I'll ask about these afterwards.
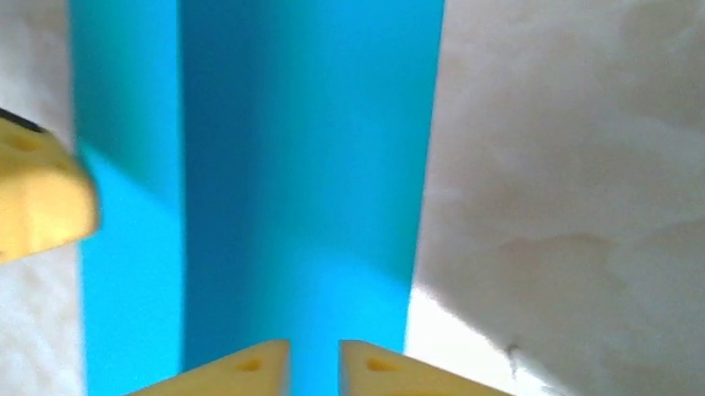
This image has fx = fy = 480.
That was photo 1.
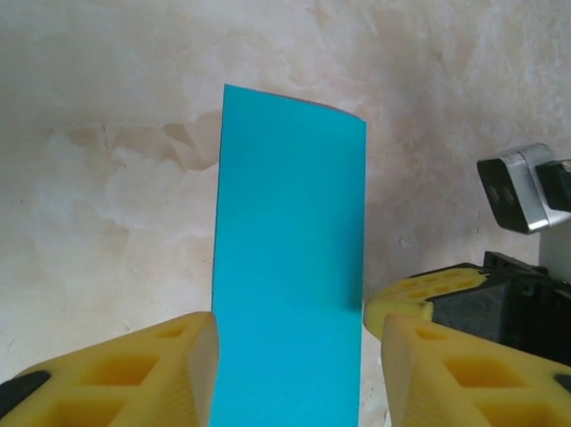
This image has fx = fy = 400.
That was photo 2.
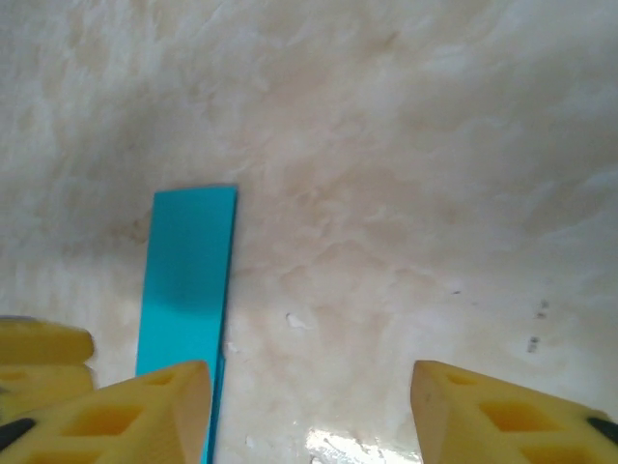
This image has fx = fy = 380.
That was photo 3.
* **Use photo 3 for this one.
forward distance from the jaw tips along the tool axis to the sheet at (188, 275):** 0.159 m
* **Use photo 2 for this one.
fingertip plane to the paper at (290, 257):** 0.101 m
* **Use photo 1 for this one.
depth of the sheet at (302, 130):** 0.118 m
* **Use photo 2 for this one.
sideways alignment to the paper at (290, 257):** 0.005 m to the left
